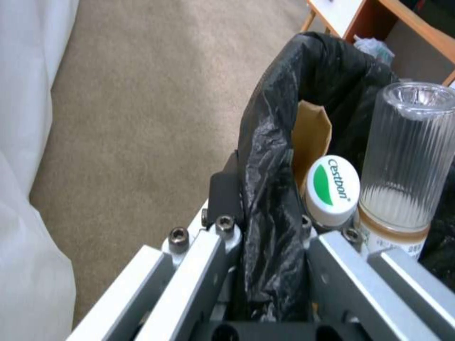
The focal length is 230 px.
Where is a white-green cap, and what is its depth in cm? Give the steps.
Pixel: (332, 189)
Opposite edges: (304, 191), (359, 191)
Size in the image = 359 − 304 = 55 px
Physical size ≈ 2.9 cm
Depth = focal length × physical size / size in the image = 230 × 2.9 / 55 = 12.1 cm
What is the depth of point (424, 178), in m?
0.150
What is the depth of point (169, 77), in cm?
77.6
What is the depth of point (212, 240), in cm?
8.5
